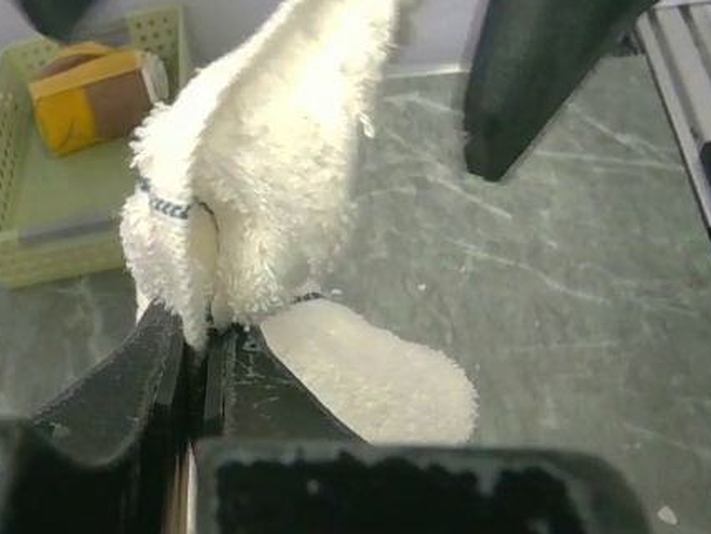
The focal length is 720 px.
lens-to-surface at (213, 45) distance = 771 millimetres
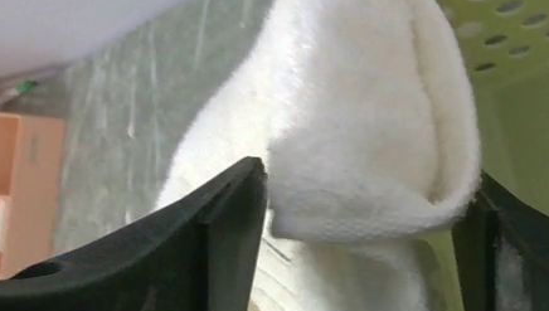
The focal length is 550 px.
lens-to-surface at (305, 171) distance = 113 millimetres
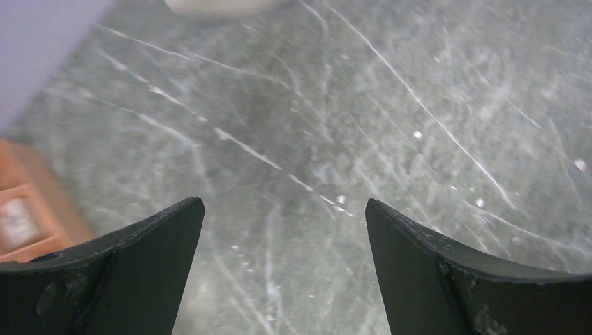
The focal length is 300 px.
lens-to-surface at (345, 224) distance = 323 millimetres
